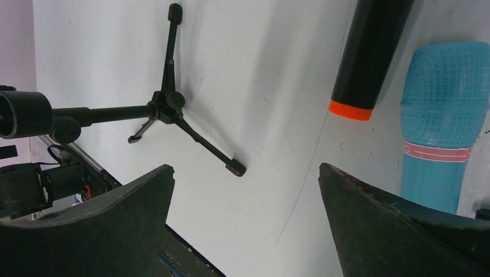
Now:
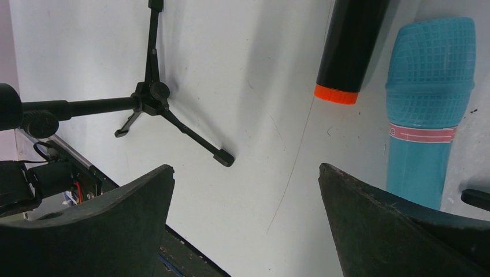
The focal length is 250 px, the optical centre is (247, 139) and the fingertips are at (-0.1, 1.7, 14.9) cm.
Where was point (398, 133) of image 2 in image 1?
[412, 150]
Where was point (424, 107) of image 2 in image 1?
[439, 126]
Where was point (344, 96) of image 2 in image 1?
[359, 113]
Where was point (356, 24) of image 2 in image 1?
[372, 44]
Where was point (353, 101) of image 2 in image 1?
[367, 117]
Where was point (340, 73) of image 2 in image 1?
[356, 90]
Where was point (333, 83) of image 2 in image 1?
[348, 100]
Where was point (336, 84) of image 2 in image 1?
[351, 101]
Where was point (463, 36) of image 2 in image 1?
[479, 59]
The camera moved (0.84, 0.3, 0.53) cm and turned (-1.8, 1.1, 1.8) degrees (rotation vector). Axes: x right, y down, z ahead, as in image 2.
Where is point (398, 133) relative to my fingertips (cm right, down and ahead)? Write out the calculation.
Same point in image 1: (412, 150)
Lens distortion: small
Without the rotation = (412, 150) rotated by (1.8, -1.1, -1.8) degrees = (405, 137)
Disparity in x = 405 - 398 = 7 px, too small to triangulate
Depth by eye ≈ 16.0 cm
Right of the camera = (x - centre x) · depth / focal length = (398 - 247) · 16.0 / 250 = 9.7 cm
Down from the camera = (y - centre y) · depth / focal length = (133 - 139) · 16.0 / 250 = -0.4 cm
Offset = (right, down, depth) - fingertips = (9.7, -0.4, 16.0) - (-0.1, 1.7, 14.9) = (9.8, -2.1, 1.1) cm
Between the fingers? no
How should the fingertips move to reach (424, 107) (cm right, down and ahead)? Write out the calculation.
Same point in image 1: (439, 126)
Lens distortion: small
Without the rotation = (439, 126) rotated by (1.8, -1.1, -1.8) degrees = (431, 112)
Disparity in x = 431 - 424 = 7 px, too small to triangulate
Depth by eye ≈ 14.3 cm
Right of the camera ≈ 10.3 cm
Down from the camera ≈ -1.9 cm
Offset = (right, down, depth) - fingertips = (10.3, -1.9, 14.3) - (-0.1, 1.7, 14.9) = (10.4, -3.6, -0.6) cm
Between the fingers? no
